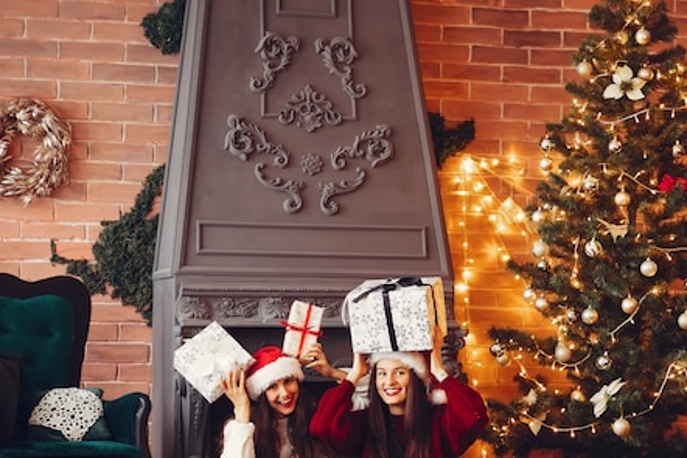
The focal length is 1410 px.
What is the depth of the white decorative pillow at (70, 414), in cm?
557.4
